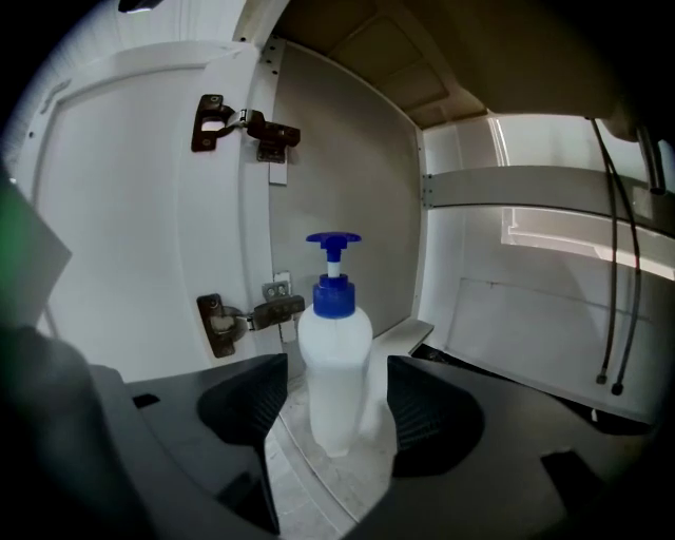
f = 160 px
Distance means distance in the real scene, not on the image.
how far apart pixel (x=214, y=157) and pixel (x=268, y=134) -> 5.5 cm
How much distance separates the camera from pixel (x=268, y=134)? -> 11.4 cm
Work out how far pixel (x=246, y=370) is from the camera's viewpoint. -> 6.1 cm
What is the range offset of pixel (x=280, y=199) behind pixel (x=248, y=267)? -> 2.0 cm
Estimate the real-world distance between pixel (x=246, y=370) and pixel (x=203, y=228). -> 11.3 cm
